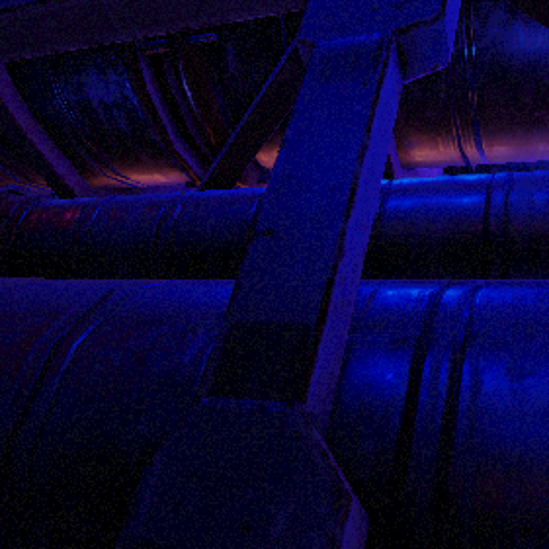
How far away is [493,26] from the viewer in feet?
8.58

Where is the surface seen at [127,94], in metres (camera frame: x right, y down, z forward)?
(-0.75, -0.91, 3.41)

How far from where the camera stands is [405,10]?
161 cm

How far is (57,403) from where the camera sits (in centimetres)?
157

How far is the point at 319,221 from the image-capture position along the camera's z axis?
1216 millimetres

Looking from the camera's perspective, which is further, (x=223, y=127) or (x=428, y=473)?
(x=223, y=127)

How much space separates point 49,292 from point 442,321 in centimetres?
124

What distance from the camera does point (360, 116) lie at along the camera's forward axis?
1.36 m

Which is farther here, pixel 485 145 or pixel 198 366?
pixel 485 145

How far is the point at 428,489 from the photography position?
112cm

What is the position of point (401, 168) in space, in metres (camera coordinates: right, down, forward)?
(0.65, -0.52, 3.25)

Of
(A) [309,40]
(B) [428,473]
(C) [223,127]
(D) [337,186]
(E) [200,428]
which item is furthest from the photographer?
(C) [223,127]

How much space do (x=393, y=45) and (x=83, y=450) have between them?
46.7 inches

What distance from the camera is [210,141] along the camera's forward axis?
333cm

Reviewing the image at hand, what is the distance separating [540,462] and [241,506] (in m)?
0.55

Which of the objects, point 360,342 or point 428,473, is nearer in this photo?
point 428,473

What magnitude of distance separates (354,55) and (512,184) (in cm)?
122

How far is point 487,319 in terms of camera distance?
1.38m

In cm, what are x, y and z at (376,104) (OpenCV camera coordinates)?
(22, -35, 138)

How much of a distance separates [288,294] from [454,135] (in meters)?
2.21

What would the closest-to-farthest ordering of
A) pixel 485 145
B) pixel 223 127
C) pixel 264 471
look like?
pixel 264 471, pixel 485 145, pixel 223 127

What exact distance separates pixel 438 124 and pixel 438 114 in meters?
0.07

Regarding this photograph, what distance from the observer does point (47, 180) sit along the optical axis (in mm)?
3884
